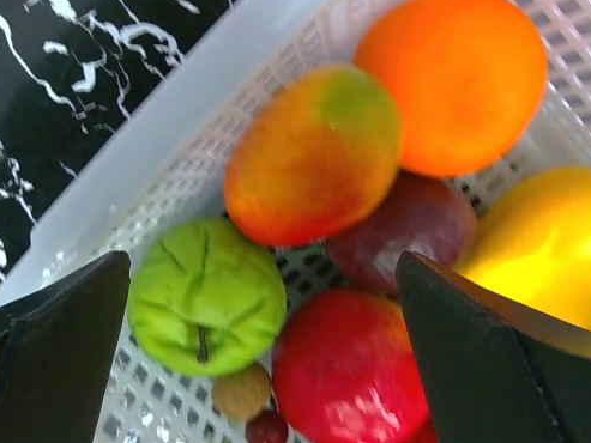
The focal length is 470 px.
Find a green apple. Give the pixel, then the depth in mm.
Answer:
[205, 296], 185 mm

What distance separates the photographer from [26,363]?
0.278 ft

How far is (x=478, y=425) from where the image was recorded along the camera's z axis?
9.8cm

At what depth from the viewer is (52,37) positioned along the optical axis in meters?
0.219

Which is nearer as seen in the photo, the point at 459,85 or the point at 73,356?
the point at 73,356

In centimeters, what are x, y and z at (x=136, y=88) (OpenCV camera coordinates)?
(-8.0, -6.7, 22.8)

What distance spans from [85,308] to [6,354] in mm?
34

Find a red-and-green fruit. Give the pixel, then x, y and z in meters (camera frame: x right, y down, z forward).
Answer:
[313,156], at (0.005, -0.020, 0.146)

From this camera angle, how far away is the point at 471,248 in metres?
0.201

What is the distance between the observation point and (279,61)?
14.1 cm

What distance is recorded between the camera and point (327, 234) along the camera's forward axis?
172mm

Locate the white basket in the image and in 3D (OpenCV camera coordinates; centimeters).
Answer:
(239,90), at (-1.7, -3.9, 13.7)

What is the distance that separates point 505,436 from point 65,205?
0.421ft

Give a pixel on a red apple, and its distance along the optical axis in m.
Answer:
(347, 377), 0.195 m

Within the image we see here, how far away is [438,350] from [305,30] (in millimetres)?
95

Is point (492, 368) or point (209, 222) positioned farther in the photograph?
point (209, 222)

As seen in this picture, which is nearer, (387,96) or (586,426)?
(586,426)

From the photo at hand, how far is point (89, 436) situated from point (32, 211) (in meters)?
0.168

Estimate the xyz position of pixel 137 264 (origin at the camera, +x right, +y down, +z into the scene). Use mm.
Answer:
(-67, 18, 196)

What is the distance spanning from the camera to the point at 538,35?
17.7 cm

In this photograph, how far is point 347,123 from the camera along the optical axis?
0.142 metres
